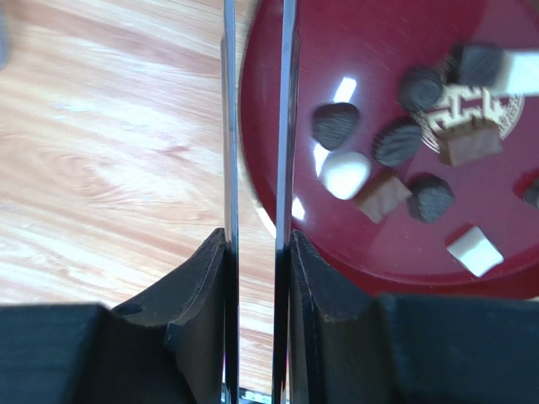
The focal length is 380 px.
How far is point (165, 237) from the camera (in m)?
0.294
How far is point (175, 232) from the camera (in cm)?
29.2
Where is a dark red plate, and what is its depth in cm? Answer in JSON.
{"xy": [377, 31], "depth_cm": 23.1}
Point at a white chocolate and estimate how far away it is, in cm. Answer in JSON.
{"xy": [473, 249], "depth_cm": 26.5}
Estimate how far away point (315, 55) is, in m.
0.237
